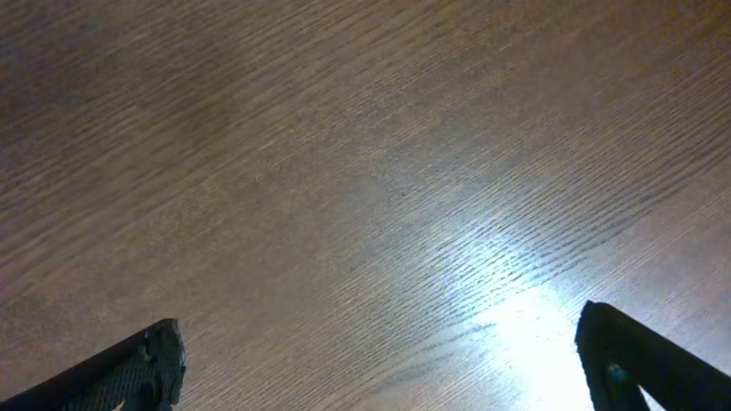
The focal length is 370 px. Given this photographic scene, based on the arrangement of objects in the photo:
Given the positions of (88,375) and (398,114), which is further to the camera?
(398,114)

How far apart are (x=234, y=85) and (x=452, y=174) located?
0.402 ft

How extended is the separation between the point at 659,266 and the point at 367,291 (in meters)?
0.21

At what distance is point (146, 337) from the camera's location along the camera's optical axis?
0.08 meters

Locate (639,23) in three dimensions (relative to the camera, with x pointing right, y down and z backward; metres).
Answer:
(0.162, -0.106, -0.214)

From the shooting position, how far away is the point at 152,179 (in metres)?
0.18

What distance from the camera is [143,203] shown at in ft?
0.58

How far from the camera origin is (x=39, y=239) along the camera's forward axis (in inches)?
6.73

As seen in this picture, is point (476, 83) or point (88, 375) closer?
point (88, 375)

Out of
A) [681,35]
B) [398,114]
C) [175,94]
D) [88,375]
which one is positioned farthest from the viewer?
[681,35]

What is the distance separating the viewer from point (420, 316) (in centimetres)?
22.1

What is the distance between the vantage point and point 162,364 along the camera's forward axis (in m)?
0.09

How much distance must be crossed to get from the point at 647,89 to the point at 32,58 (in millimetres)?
322

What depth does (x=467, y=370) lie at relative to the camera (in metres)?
0.23

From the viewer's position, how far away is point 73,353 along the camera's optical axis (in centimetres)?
18.3

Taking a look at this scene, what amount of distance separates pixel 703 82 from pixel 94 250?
0.36 metres

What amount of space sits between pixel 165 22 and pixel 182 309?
13.9 centimetres

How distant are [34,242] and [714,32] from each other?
392 mm

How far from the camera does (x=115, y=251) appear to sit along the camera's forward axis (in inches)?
7.04

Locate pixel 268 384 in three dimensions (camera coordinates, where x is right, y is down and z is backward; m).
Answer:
(-0.053, 0.102, -0.209)

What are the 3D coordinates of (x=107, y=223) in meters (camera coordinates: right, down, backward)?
(-0.122, 0.009, -0.176)

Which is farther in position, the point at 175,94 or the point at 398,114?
the point at 398,114

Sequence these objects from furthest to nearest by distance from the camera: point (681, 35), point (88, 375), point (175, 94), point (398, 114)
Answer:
point (681, 35) > point (398, 114) > point (175, 94) > point (88, 375)
